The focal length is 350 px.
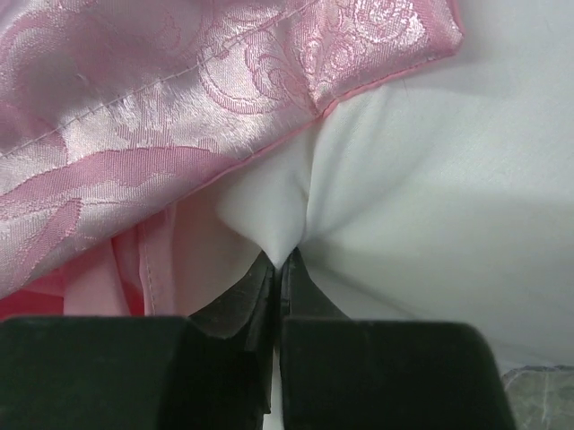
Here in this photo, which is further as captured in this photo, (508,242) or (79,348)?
(508,242)

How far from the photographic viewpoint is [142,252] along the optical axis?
134 millimetres

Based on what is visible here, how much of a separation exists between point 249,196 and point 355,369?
110mm

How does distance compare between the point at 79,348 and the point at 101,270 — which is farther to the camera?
the point at 101,270

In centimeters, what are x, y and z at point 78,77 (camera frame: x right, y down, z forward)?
(-7.8, -4.9, 12.7)

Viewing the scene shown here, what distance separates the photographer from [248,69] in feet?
0.41

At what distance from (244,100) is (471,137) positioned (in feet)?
0.26

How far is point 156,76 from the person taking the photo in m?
0.13

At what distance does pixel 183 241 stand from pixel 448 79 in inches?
4.55

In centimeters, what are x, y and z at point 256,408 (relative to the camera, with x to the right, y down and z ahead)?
(-0.8, 3.9, 7.1)

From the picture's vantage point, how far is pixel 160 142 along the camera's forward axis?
0.12m

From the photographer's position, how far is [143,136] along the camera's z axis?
125 millimetres

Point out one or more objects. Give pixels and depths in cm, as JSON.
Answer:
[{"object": "pillow", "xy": [431, 179], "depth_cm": 12.5}]

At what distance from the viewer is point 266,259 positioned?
0.13 metres

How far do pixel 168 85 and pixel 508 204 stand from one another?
129 millimetres

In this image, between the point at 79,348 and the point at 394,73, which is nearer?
the point at 79,348

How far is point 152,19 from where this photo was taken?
0.12 m

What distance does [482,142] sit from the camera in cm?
12.0
